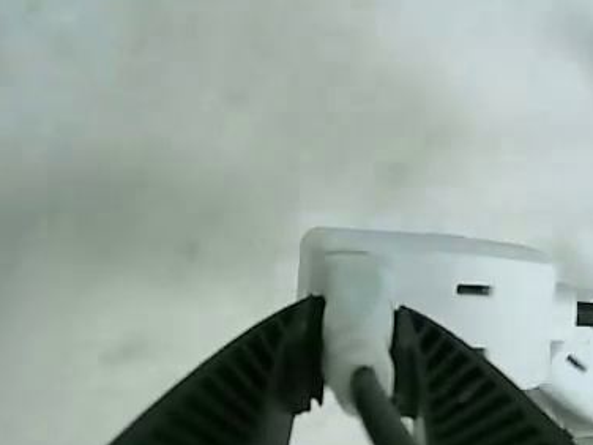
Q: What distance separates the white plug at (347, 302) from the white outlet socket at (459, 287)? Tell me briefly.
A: Around 3.3 centimetres, point to point.
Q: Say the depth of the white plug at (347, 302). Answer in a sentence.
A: The depth is 13.0 centimetres.
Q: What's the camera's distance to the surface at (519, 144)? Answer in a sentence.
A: I'd say 22.3 centimetres.
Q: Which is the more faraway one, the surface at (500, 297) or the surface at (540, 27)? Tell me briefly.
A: Farther: the surface at (540, 27)
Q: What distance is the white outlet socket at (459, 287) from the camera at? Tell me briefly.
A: Depth: 15.1 centimetres.
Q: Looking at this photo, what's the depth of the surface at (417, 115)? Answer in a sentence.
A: It's 22.0 centimetres away.
